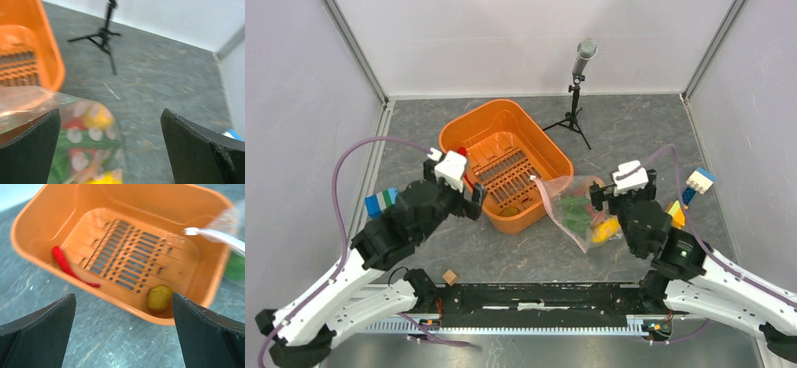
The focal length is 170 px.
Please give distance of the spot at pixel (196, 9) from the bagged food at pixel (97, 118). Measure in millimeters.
537 mm.

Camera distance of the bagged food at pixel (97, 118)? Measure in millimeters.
305 mm.

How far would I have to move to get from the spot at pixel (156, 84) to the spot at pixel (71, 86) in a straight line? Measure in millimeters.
253 mm.

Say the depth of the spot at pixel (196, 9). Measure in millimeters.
611 mm.

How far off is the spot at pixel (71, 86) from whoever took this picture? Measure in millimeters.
459 mm.

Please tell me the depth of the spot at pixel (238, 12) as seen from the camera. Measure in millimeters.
598 mm.

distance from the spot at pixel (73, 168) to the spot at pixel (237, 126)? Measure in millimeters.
498 mm.

